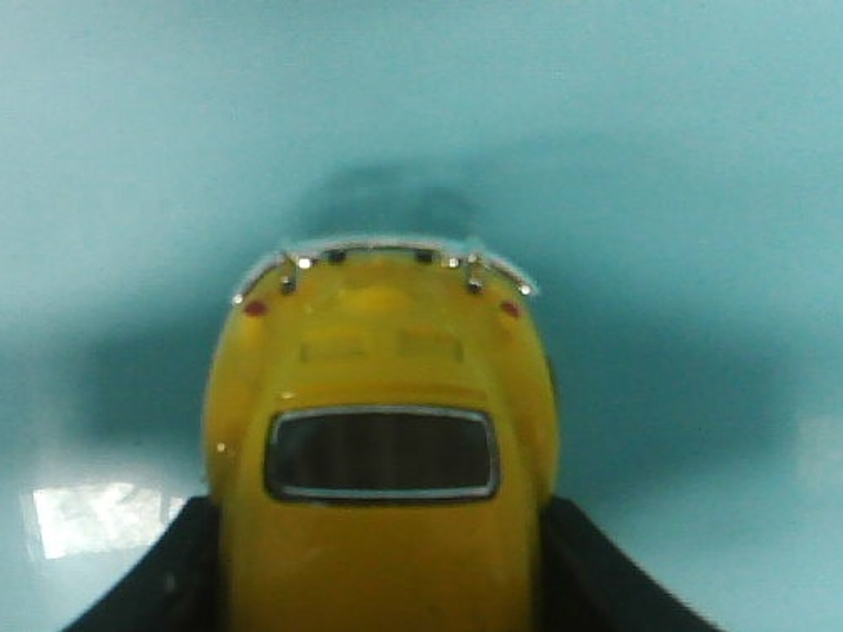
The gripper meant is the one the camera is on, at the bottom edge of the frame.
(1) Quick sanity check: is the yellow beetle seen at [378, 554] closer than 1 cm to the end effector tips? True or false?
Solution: false
